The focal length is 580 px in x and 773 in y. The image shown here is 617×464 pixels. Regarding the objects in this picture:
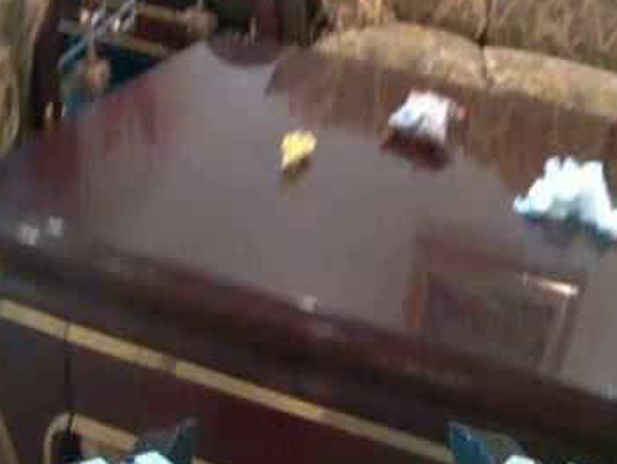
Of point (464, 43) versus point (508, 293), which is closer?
point (508, 293)

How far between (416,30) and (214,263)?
1.55m

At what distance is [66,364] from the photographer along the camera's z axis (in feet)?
2.00

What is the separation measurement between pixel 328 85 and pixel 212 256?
1.850ft

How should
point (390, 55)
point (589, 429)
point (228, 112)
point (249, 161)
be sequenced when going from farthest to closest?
point (390, 55)
point (228, 112)
point (249, 161)
point (589, 429)

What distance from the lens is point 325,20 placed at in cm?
174.0

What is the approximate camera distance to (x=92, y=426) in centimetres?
62.8

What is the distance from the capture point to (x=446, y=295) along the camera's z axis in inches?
20.72

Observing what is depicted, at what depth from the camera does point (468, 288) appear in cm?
54.2

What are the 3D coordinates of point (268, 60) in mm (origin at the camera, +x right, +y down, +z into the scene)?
(-77, -249, 1116)

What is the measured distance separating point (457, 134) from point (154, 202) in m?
0.51

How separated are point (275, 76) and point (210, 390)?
577 mm

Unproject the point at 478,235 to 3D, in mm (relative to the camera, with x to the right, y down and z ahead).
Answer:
(185, 3, 626)

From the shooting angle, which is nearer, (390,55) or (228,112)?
(228,112)

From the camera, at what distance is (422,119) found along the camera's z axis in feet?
2.75

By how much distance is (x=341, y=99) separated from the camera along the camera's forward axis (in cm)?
97.4

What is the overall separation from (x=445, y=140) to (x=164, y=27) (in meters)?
1.25

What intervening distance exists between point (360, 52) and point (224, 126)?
938 mm

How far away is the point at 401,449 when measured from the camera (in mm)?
527

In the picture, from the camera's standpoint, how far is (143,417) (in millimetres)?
609

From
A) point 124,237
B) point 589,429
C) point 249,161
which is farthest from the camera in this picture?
point 249,161

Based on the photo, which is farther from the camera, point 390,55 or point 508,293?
point 390,55

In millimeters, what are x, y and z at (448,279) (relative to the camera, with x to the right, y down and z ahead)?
(134, 34, 549)
